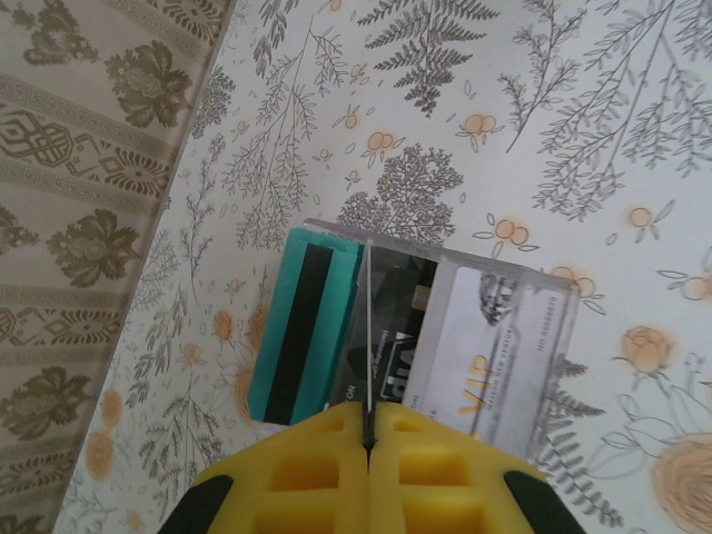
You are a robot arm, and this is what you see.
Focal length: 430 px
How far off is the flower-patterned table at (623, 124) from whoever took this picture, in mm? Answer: Roughly 200 millimeters from the viewpoint.
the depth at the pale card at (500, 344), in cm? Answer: The depth is 18.1 centimeters.
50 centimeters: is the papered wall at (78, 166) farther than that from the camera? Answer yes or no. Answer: No.
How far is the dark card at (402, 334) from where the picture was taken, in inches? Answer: The dark card at (402, 334) sits about 7.5 inches away.
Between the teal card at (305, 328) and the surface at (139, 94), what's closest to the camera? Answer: The teal card at (305, 328) is nearer.
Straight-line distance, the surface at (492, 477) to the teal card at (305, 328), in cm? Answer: That's roughly 14.4 centimeters.
